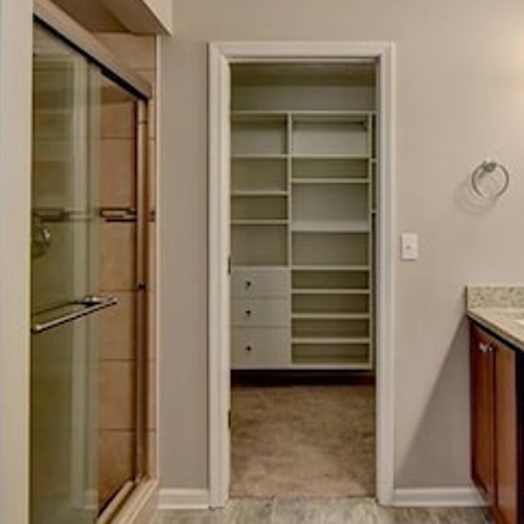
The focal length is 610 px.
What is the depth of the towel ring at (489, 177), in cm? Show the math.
Edge pixels: (490, 159), (490, 201)
Real size ≈ 18.8 cm
Size in the image = 201 - 159 = 42 px
Depth = focal length * real size / size in the image = 610 * 18.8 / 42 = 273.0 cm
